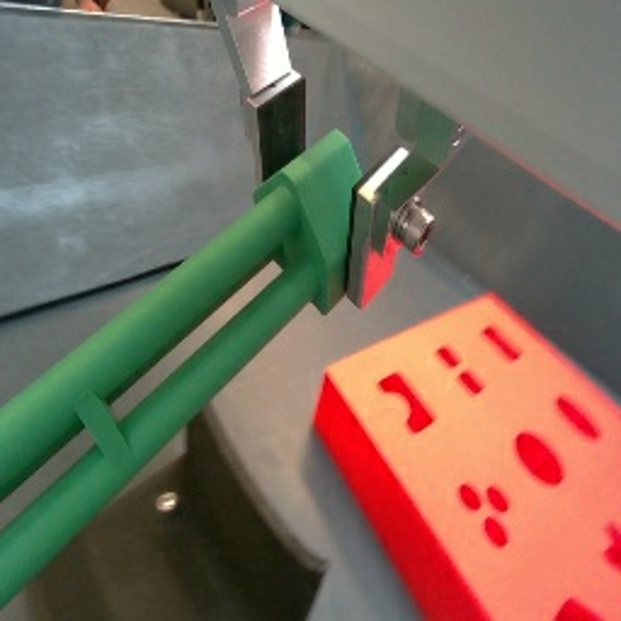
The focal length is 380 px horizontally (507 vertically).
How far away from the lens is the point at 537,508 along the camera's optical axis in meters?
0.250

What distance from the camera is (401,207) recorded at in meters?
0.105

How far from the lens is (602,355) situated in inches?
17.04

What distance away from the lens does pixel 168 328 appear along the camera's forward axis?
3.99 inches

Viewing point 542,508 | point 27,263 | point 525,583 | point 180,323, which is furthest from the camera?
point 27,263

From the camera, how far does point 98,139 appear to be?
0.372 meters

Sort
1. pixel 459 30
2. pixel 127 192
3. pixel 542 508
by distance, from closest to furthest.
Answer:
pixel 459 30 → pixel 542 508 → pixel 127 192

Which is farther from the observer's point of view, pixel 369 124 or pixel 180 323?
pixel 369 124

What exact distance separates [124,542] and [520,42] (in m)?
0.259

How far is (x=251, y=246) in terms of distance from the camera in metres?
0.111

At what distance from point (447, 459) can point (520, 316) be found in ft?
0.979

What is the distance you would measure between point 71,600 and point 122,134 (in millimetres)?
323

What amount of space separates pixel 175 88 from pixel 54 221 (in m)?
0.177

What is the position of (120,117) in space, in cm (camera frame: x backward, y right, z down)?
(-38.7, -18.9, -14.9)

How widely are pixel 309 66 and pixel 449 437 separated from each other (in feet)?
1.516

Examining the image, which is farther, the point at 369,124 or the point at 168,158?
the point at 369,124

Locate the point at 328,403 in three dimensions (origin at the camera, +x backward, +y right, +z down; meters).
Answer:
(-0.293, 0.019, 0.054)

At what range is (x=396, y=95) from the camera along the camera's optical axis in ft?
1.874

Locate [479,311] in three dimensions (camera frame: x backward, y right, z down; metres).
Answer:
(-0.386, 0.180, 0.001)

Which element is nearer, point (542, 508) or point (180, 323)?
point (180, 323)

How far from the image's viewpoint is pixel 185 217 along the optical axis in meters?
0.416

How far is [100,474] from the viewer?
97 mm

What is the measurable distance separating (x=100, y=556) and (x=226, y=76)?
416 mm
